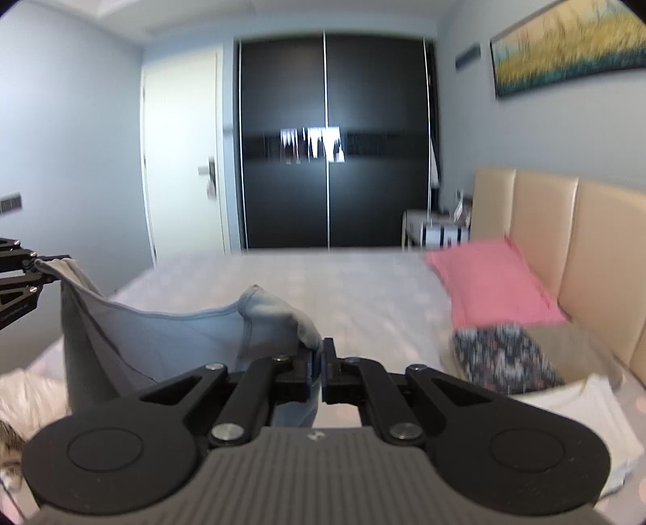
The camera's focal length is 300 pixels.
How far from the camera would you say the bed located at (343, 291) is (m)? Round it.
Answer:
The distance from the camera to the bed located at (343, 291) is 1.29 m.
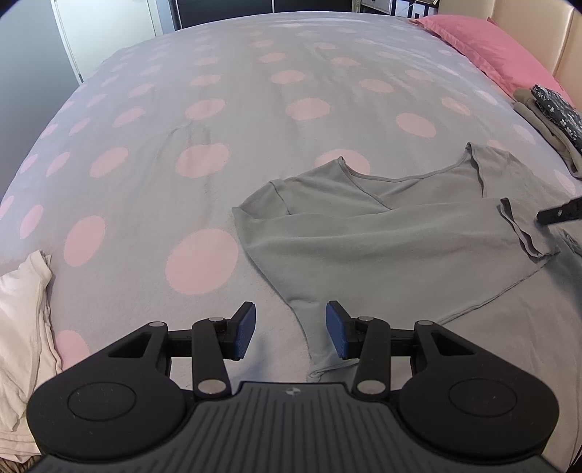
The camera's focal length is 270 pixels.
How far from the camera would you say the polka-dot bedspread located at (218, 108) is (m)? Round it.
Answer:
The distance from the camera to the polka-dot bedspread located at (218, 108) is 0.41 m.
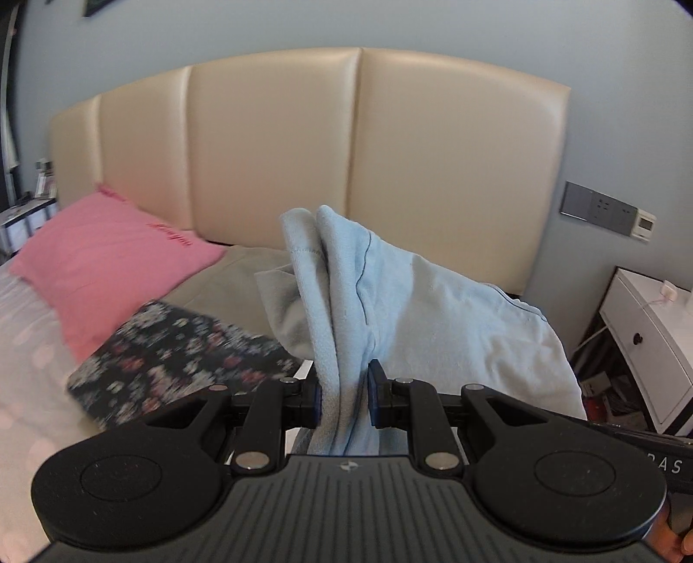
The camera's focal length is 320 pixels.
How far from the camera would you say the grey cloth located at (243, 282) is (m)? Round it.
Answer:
The distance from the camera to the grey cloth located at (243, 282) is 0.54 m.
